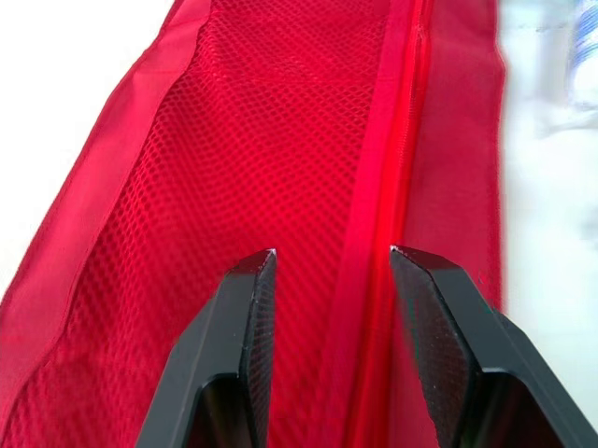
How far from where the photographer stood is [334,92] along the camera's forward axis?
159 millimetres

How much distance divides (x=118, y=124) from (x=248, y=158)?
0.245 ft

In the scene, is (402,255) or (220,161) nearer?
(402,255)

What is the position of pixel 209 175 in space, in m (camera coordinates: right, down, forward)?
(-0.036, -0.019, 0.147)

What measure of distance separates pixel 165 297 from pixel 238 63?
11.6 cm

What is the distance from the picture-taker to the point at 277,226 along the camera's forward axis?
131 millimetres

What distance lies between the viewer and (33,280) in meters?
0.139

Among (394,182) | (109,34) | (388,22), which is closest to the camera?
(394,182)

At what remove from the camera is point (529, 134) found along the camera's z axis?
0.153m

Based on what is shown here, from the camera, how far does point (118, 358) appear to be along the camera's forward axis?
115mm

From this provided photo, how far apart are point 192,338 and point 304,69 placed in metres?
0.142

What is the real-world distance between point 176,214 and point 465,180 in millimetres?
110

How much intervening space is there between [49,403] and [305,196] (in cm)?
10.3

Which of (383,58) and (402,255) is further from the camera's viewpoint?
(383,58)

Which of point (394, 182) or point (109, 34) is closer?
point (394, 182)

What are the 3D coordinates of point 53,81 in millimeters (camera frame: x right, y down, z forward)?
(-147, -85, 216)

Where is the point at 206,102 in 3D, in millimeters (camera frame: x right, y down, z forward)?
(-42, -56, 166)

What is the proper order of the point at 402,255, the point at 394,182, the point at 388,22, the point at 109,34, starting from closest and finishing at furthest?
1. the point at 402,255
2. the point at 394,182
3. the point at 388,22
4. the point at 109,34

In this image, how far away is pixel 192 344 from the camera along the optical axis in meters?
0.063

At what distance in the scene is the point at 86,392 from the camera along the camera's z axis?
0.112m

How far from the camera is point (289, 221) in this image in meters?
0.131

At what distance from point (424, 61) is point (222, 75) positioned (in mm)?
92

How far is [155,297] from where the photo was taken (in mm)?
124
